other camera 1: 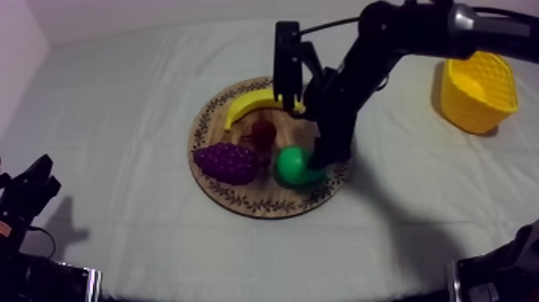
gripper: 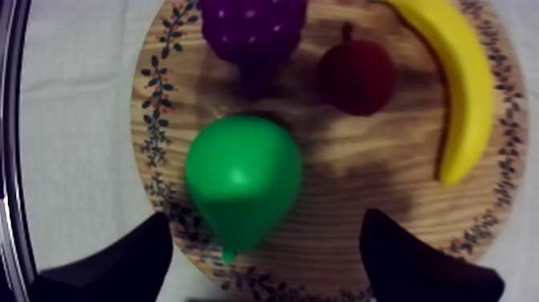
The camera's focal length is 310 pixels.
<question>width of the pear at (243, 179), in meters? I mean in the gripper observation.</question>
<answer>~0.061 m.</answer>
